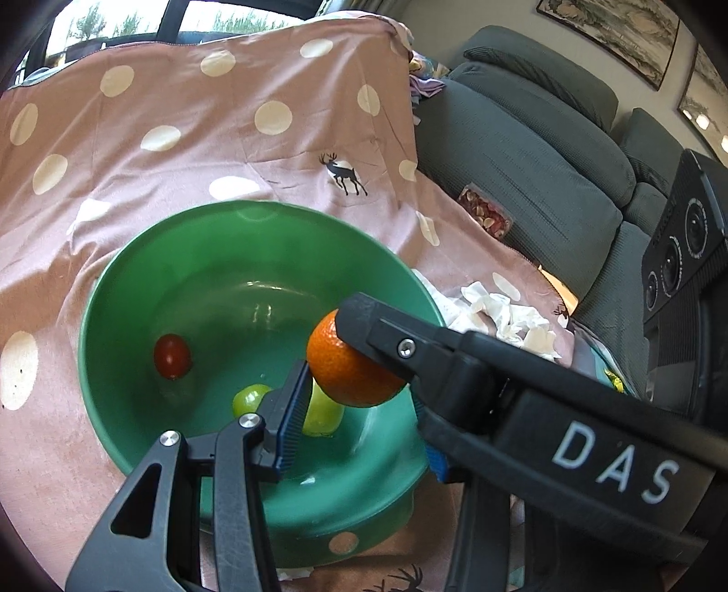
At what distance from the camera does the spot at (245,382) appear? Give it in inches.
6.7

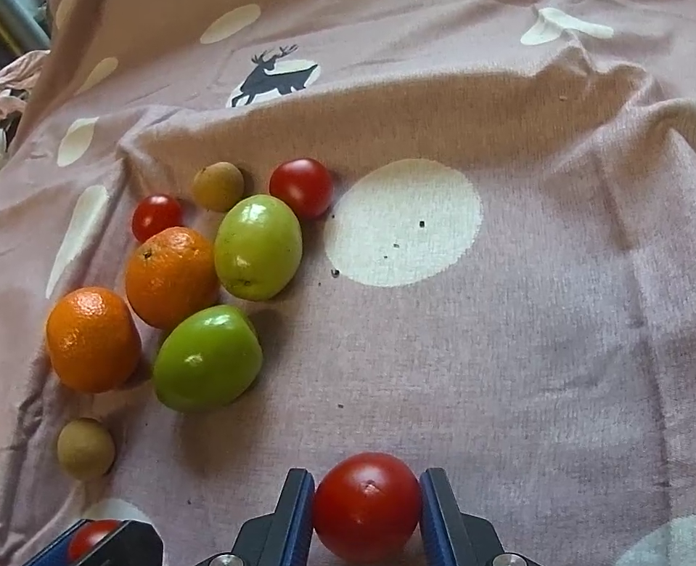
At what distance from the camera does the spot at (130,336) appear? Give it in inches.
6.5

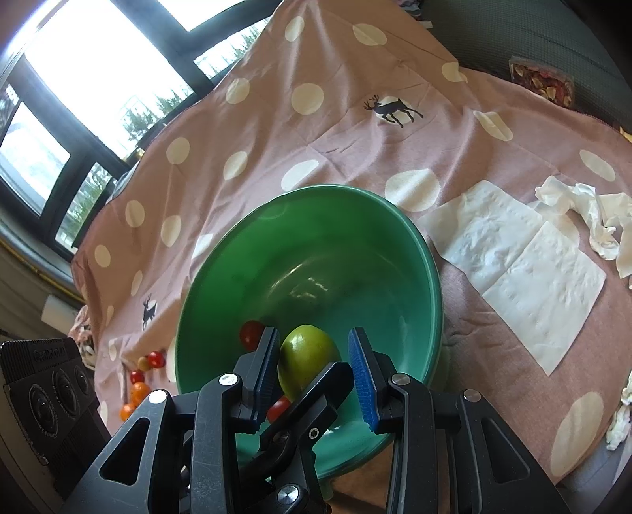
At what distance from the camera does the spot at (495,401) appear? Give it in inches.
4.3

